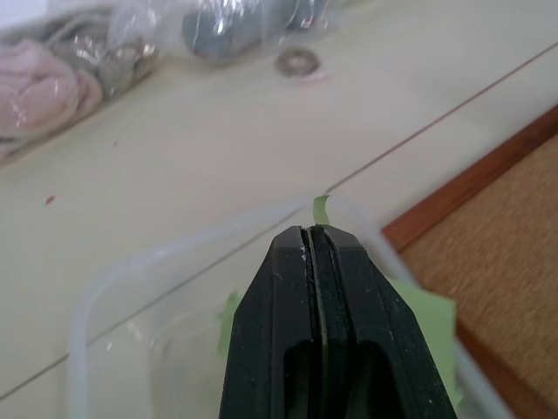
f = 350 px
### distance from camera to the point at (23,107), in centimeters?
The camera's distance to the point at (23,107) comes out to 30.2 centimeters.

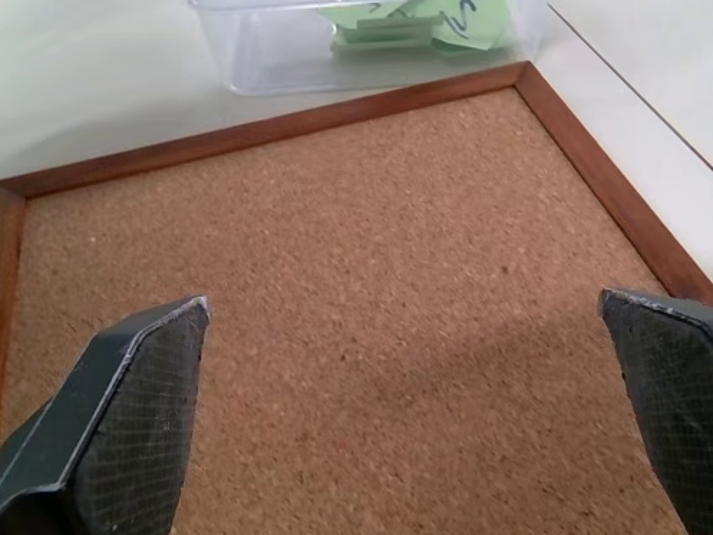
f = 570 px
### distance from camera to the point at (703,491), in centimeters?
The camera's distance to the point at (703,491) comes out to 7.2 centimeters.

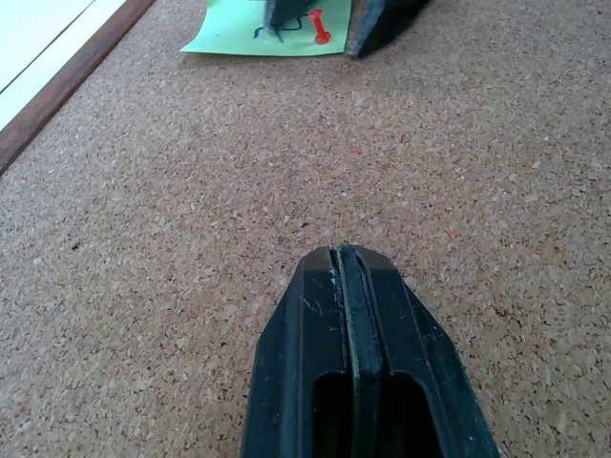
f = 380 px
### distance from camera to the point at (129,55), in centimeters?
The camera's distance to the point at (129,55) comes out to 19.0 centimeters.

